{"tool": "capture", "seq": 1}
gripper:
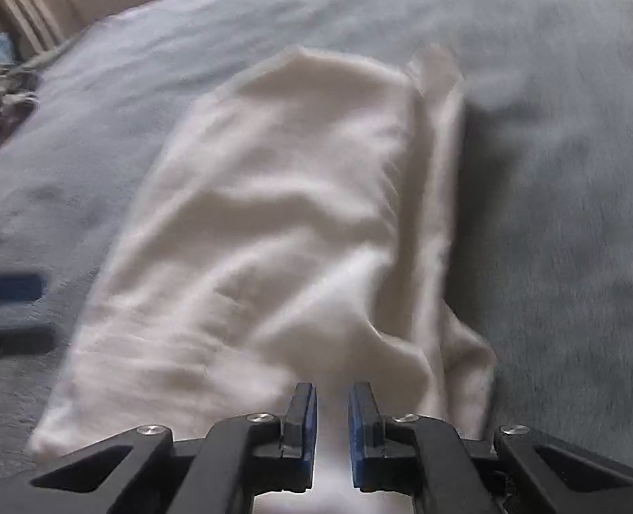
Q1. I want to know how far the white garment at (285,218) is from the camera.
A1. Approximately 231 millimetres.

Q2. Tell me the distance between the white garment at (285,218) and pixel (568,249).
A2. About 126 millimetres apart.

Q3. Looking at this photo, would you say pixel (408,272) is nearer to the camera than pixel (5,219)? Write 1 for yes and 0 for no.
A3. 1

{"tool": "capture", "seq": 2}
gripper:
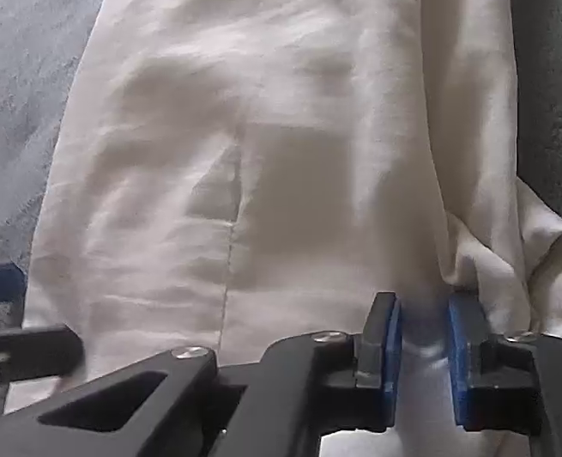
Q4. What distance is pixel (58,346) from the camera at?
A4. Maybe 203 millimetres.

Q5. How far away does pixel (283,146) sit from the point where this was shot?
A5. Maybe 189 millimetres.

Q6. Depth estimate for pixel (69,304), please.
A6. It's 219 millimetres away.

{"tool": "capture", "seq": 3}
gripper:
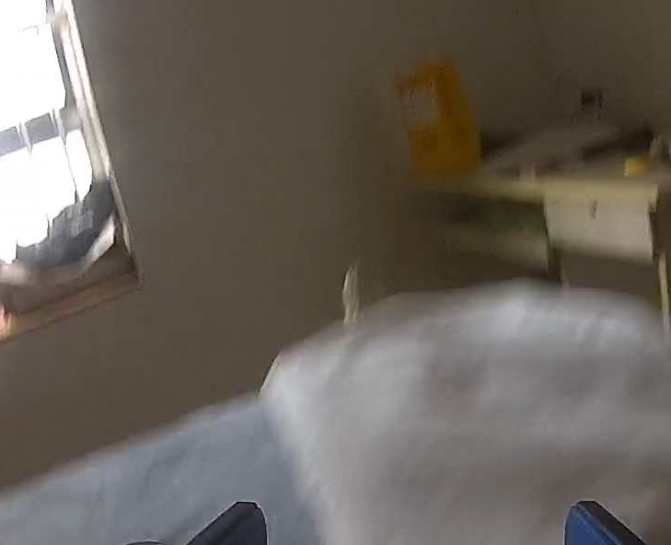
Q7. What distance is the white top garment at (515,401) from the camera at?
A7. Looks like 307 millimetres.

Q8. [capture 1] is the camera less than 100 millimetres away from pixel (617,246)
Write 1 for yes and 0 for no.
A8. 0

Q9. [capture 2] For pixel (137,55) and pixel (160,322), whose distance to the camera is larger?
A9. Looks like pixel (137,55).

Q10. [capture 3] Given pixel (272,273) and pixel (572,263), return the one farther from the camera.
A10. Pixel (272,273) is further.

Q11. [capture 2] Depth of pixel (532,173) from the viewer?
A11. About 155 millimetres from the camera.

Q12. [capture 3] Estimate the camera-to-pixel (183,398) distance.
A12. 1600 millimetres, roughly.

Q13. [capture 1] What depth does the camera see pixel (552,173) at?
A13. Maybe 219 millimetres.

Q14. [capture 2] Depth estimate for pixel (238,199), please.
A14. I'd say 194 millimetres.

